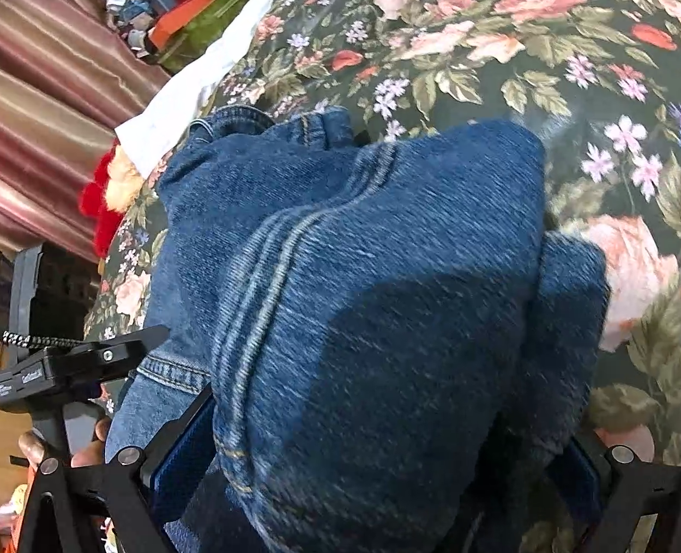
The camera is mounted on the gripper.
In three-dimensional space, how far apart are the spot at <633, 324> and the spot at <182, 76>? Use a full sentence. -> The real-world distance between the spot at <633, 324> and the spot at <182, 76> is approximately 68.2 cm.
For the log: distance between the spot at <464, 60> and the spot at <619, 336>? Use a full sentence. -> Between the spot at <464, 60> and the spot at <619, 336>, the distance is 13.8 cm.
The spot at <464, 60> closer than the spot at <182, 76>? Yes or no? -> Yes.
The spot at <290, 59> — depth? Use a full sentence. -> From where the picture was taken, the spot at <290, 59> is about 32.4 cm away.
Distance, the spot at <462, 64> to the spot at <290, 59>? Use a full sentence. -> distance from the spot at <462, 64> to the spot at <290, 59> is roughly 27.1 cm
